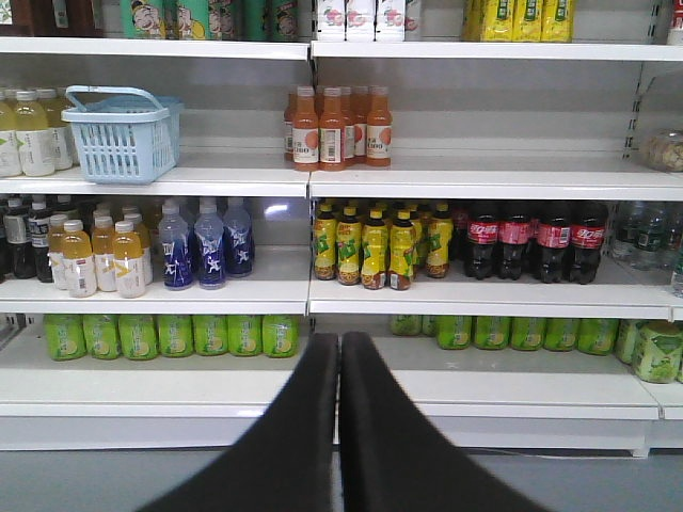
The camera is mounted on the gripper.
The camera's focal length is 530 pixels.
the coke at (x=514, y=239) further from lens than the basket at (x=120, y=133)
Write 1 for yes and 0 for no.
1
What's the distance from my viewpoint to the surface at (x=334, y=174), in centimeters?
Around 112.7 cm.
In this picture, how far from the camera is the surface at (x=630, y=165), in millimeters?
Its depth is about 1415 mm.
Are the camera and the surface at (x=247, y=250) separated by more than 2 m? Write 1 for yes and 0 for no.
0
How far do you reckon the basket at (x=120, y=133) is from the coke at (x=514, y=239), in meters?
Estimated: 0.871 m.
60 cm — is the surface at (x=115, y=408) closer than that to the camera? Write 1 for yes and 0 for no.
0
